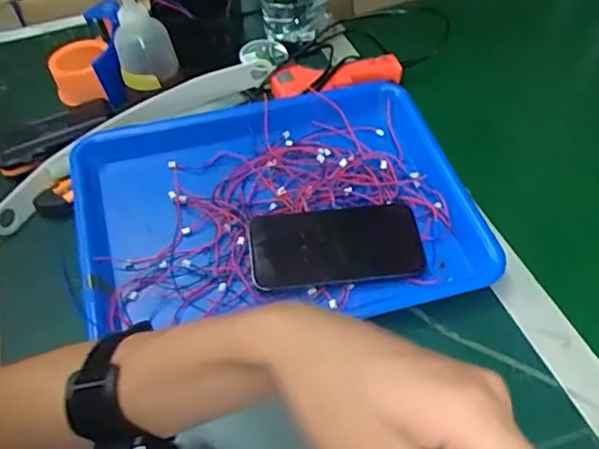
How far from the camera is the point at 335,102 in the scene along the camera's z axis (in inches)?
23.22

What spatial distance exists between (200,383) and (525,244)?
851 millimetres

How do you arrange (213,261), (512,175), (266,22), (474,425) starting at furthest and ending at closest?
1. (512,175)
2. (266,22)
3. (213,261)
4. (474,425)

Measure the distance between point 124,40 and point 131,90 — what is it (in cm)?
5.2

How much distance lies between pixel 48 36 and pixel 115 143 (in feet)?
1.015

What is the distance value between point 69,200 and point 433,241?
1.121 feet

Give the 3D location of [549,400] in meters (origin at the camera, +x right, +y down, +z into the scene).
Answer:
(0.182, 0.128, 0.426)

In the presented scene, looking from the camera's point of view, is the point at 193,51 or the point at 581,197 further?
the point at 581,197

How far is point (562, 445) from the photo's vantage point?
0.412m

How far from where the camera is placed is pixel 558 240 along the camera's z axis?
0.956 metres

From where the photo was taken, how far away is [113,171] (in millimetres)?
547

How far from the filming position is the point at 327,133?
1.936 ft

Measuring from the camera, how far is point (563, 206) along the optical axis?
936 millimetres

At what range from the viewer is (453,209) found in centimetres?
52.8

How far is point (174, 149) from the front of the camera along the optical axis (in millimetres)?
572

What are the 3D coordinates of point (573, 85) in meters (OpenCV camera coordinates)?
(0.414, -0.210, 0.882)

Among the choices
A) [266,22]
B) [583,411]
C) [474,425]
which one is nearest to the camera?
[474,425]

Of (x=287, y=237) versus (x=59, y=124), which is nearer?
(x=287, y=237)

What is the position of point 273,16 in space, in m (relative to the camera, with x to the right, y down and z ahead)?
(-0.032, -0.255, 0.713)

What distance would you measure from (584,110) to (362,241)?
58.1 cm

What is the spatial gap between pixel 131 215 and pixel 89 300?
0.090 meters

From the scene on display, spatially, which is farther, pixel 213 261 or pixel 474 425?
pixel 213 261

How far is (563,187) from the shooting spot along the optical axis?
0.931m
